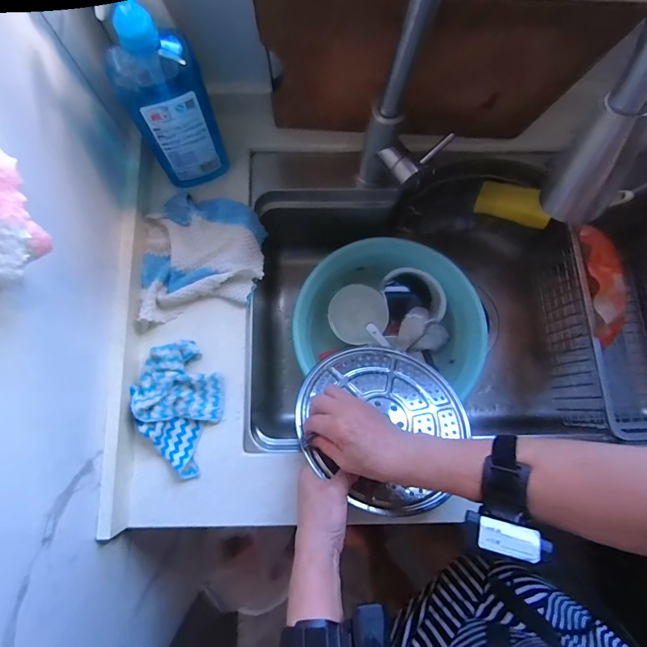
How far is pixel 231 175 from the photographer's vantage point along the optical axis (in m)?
0.561

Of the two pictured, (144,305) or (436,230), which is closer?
(144,305)

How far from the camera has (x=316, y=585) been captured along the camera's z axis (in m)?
0.360

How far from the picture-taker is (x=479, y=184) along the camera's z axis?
24.47 inches

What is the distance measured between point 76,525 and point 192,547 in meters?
0.393

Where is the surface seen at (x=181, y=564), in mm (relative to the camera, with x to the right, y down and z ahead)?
(-262, 445, 674)

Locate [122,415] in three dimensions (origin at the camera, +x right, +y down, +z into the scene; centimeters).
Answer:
(-24.9, 11.4, 45.3)

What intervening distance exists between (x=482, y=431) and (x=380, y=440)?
42.1 cm

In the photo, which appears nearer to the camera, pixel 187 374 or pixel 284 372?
pixel 187 374

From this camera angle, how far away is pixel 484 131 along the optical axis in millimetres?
536

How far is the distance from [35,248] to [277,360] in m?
0.463

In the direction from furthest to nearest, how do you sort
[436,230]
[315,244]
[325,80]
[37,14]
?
[315,244] > [436,230] > [325,80] > [37,14]

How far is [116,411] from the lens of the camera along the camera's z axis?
0.451 m

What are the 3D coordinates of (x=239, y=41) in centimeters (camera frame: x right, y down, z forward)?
(-10.8, -36.2, 48.3)

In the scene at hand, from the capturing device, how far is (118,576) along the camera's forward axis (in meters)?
0.470

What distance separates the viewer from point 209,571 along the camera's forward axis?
750 millimetres

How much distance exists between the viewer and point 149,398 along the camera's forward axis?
0.462m

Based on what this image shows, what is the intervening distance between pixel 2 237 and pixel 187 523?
37.2cm

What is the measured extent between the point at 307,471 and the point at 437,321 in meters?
0.384

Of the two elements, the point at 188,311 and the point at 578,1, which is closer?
the point at 578,1

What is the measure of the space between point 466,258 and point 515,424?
346 millimetres

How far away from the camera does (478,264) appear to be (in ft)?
2.602

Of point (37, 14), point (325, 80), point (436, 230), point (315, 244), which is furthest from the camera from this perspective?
point (315, 244)
